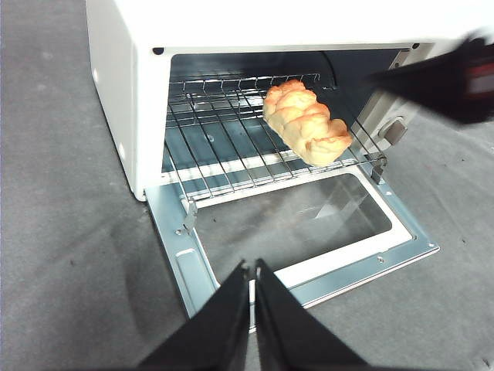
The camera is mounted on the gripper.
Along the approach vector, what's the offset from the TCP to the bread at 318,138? It's 9 in.
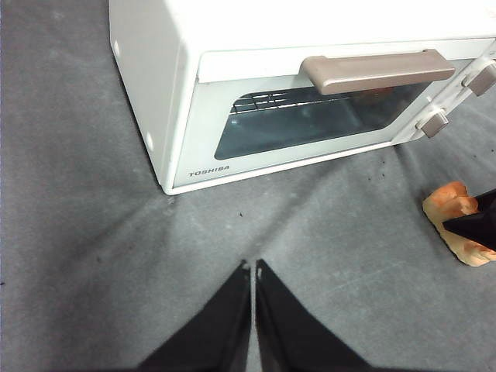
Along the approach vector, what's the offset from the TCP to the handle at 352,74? It's 5 in.
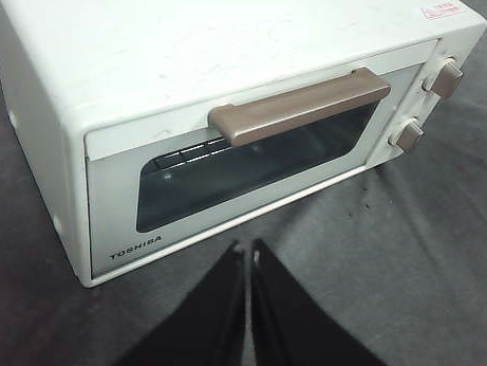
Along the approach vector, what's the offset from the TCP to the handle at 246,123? It's 6 in.
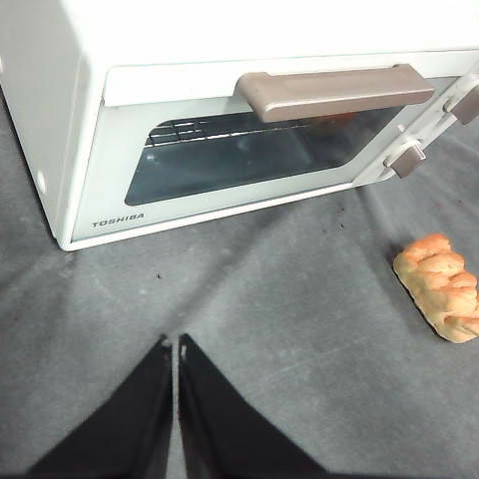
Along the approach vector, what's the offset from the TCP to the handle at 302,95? It's 5 in.
